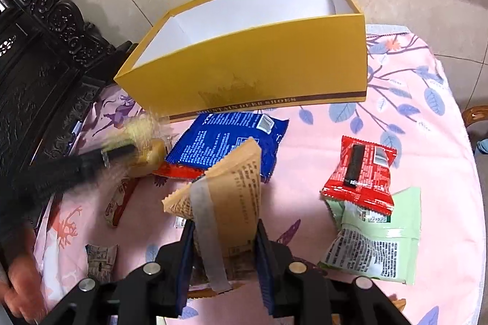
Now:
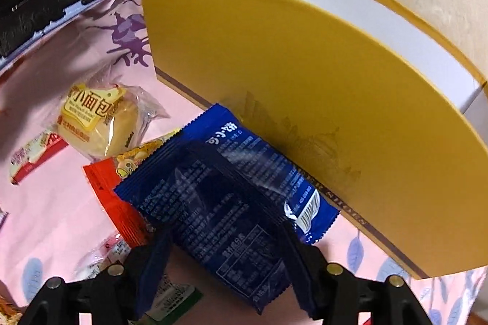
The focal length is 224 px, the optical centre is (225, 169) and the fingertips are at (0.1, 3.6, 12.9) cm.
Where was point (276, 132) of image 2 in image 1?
[221, 97]
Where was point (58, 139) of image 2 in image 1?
[130, 182]
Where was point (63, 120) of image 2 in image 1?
[129, 165]
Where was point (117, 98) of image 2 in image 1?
[149, 139]
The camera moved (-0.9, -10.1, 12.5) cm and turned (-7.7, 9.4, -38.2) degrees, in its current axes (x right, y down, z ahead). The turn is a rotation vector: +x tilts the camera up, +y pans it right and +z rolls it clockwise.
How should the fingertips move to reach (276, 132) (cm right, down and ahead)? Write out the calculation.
Same point in image 1: (221, 97)
Lens distortion: small
With the camera's turn undone = (221, 97) rotated by (7.7, -9.4, 38.2) degrees = (244, 66)
Shift in y = 66 - 132 = -66 px
Pixels from centre = 66 - 169 = -103 px
Depth = (focal length * move down - pixels from centre * move ahead) / shift = (224 * (-10.1) - (-103) * 12.5) / (-66) = (-2262.4 - (-1287.5)) / (-66) = -974.9 / (-66) = 14.8 cm
Right of the camera = (x - centre x) * depth / focal length = (276 - 225) * 14.8 / 224 = 3.4 cm
Down from the camera = (y - centre y) * depth / focal length = (132 - 169) * 14.8 / 224 = -2.4 cm
Offset = (right, down, depth) - fingertips = (3.4, -2.4, 14.8) - (0.1, 3.6, 12.9) = (3.3, -6.0, 1.9) cm
Is that point where the fingertips would close? no
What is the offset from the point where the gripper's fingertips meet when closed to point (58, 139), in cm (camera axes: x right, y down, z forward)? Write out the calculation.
Same point in image 1: (130, 182)
Lens distortion: significant, but it mostly cancels in the depth
With the camera's turn undone = (130, 182) rotated by (7.7, -9.4, 38.2) degrees = (107, 73)
Shift in y = 73 - 139 = -66 px
Pixels from centre = 73 - 169 = -96 px
Depth = (focal length * move down - pixels from centre * move ahead) / shift = (224 * (-10.1) - (-96) * 12.5) / (-66) = (-2262.4 - (-1200)) / (-66) = -1062.4 / (-66) = 16.1 cm
Right of the camera ~ -15.3 cm
Down from the camera ~ -2.7 cm
Offset = (right, down, depth) - fingertips = (-15.3, -2.7, 16.1) - (0.1, 3.6, 12.9) = (-15.4, -6.3, 3.2) cm
Is that point where the fingertips would close? no
